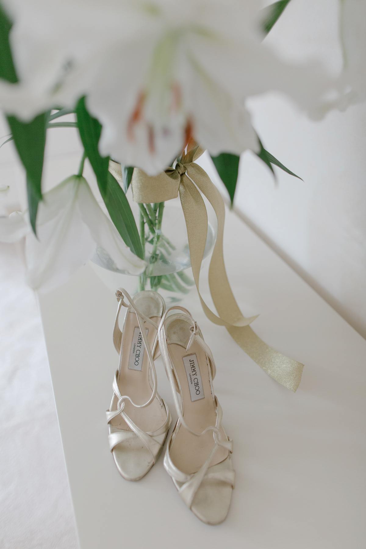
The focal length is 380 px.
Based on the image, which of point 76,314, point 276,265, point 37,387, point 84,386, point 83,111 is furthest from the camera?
point 37,387

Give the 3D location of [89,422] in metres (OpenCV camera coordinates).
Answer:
(-0.14, 0.22, 0.56)

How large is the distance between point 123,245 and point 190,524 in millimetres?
345

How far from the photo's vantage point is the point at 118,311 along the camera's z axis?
0.62 metres

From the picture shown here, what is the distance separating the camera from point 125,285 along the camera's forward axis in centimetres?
66

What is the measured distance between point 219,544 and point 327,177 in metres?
0.59

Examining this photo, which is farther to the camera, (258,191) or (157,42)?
(258,191)

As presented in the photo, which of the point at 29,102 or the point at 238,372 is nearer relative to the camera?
the point at 29,102

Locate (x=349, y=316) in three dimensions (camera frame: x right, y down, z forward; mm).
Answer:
(323, 81, 743)

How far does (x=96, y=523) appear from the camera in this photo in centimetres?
45

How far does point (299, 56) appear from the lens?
27.0 inches

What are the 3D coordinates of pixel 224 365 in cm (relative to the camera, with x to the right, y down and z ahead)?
(7, 16, 65)

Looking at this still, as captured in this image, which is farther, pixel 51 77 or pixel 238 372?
pixel 238 372

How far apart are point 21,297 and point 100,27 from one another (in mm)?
1463

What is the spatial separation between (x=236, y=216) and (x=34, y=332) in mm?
840

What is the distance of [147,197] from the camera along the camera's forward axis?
0.48 meters

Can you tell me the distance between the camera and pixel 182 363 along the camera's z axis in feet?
2.01

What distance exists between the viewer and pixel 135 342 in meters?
0.64

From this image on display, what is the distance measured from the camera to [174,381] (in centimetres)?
56

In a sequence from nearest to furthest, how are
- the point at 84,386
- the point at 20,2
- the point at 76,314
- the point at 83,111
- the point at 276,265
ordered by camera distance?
the point at 20,2
the point at 83,111
the point at 84,386
the point at 76,314
the point at 276,265

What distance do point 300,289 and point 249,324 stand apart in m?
0.18

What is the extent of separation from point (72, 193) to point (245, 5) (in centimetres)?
21

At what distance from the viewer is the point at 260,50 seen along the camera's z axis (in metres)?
0.23
